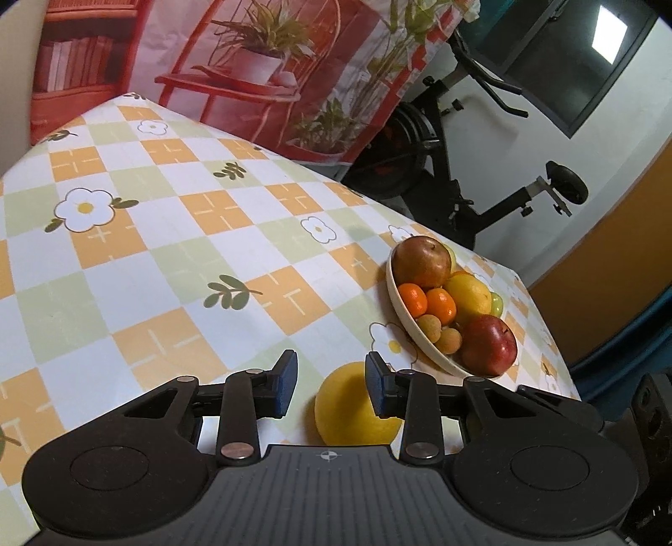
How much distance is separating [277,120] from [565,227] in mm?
1331

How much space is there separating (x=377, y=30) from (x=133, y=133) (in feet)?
2.786

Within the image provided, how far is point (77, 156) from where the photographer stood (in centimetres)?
21.8

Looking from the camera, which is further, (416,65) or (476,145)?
(476,145)

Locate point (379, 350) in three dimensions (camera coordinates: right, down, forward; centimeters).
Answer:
(4.3, 5.8, 27.1)

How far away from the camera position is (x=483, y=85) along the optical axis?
112.4 centimetres

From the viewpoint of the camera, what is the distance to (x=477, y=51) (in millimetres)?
1227

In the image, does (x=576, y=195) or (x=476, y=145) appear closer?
(x=576, y=195)

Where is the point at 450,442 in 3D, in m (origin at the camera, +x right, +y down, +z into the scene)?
(0.103, 0.136, 0.232)

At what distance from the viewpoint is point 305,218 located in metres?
0.342

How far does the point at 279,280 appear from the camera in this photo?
0.862 feet

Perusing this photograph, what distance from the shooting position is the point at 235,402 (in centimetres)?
8.3

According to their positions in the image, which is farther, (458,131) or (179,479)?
(458,131)

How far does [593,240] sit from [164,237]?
1.047m

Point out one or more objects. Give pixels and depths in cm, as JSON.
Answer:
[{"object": "exercise bike", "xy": [435, 195], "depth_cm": 128.0}, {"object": "checked tablecloth", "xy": [176, 234], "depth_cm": 23.3}]

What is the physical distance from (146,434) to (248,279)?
19.1cm

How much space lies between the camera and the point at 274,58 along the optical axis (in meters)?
0.641

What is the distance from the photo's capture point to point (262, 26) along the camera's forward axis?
0.536 meters
